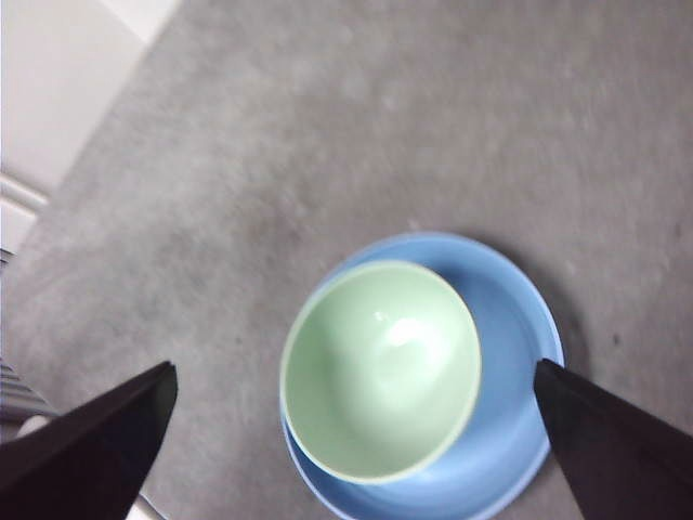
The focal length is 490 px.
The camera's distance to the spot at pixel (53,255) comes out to 26.5 inches.
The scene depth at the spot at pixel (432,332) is 13.9 inches.
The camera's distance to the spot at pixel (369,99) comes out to 19.5 inches.
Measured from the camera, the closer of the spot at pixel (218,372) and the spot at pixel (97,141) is the spot at pixel (218,372).
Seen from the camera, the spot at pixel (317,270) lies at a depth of 17.1 inches.
